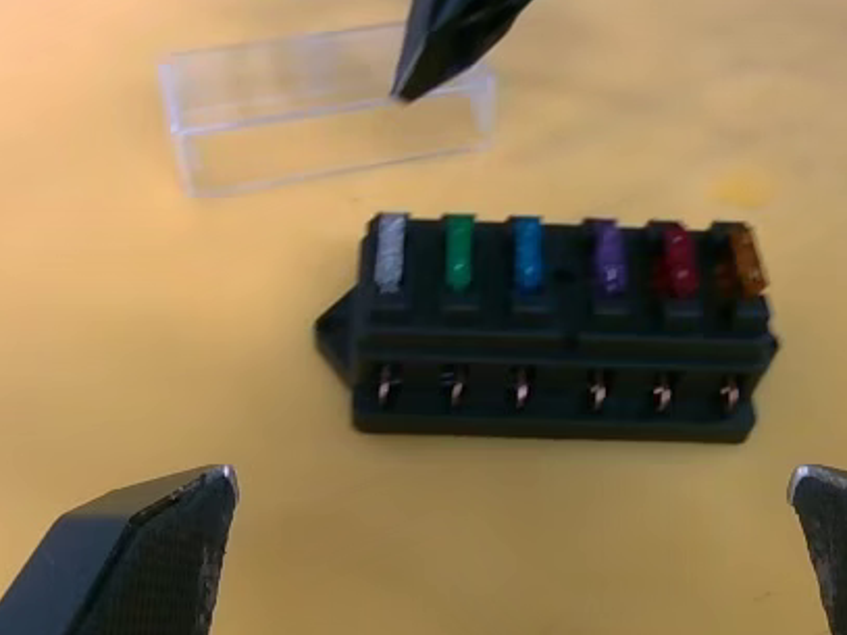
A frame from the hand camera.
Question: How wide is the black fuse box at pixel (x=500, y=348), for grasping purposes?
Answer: approx. 5.1 cm

